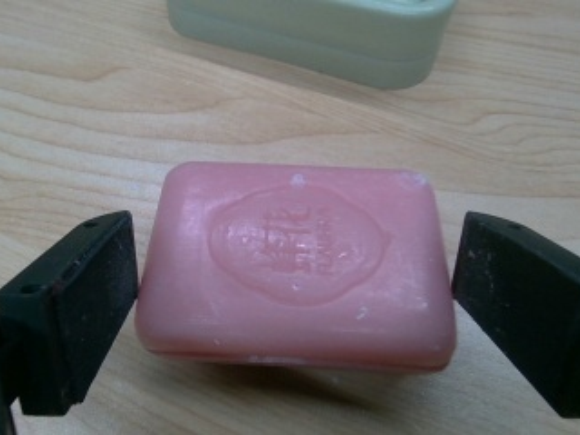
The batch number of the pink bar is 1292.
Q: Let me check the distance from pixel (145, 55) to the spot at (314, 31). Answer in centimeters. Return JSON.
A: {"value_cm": 7.4}
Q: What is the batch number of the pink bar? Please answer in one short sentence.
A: The batch number of the pink bar is 1292.
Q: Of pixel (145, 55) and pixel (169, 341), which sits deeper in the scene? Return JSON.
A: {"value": "pixel (145, 55)"}
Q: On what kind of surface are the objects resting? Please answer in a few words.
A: A light wood-grain surface
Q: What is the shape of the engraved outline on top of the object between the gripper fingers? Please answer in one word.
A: Oval
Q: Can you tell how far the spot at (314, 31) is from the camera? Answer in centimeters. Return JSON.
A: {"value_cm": 15.4}
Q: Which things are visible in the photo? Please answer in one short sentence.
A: The photo shows a pink bar of soap, part of a pale green object, and two black gripper fingers.
